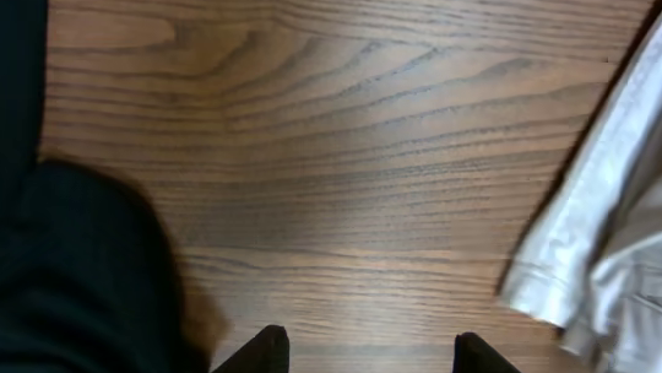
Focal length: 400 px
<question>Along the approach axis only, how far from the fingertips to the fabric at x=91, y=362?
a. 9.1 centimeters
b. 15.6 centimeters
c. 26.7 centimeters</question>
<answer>a</answer>
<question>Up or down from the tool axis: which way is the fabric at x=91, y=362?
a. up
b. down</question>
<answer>b</answer>
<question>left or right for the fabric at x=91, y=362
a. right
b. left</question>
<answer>b</answer>
